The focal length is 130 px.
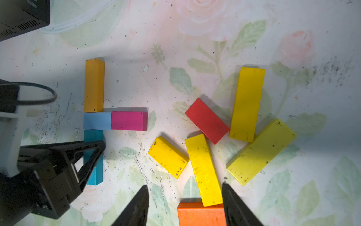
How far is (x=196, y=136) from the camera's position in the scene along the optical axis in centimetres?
18.1

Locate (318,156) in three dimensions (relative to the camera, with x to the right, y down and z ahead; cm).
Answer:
(17.2, 4.8, 15.7)

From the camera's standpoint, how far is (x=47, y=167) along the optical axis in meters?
0.132

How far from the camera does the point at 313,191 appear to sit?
0.516ft

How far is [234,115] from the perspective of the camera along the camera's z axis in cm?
17.0

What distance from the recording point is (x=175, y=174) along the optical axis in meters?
0.187

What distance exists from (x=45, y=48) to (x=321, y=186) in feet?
1.792

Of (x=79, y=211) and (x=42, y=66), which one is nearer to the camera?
(x=79, y=211)

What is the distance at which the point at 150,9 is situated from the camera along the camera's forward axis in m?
0.224

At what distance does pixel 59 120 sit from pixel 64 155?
180mm

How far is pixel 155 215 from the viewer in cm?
20.7

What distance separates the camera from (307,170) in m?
0.160

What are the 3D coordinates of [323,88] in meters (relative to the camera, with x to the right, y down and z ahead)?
(0.178, -0.032, 0.159)

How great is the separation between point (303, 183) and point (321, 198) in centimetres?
2.3

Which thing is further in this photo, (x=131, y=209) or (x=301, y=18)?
(x=301, y=18)

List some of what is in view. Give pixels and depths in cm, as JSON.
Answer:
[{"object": "worktop", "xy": [127, 81], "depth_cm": 23.0}, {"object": "short yellow block", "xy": [168, 156], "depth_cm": 19.0}, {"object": "red block", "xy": [207, 120], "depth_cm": 17.8}, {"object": "orange block", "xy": [201, 214], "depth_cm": 17.7}]

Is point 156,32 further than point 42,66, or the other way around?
point 42,66

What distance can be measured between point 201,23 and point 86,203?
364 millimetres
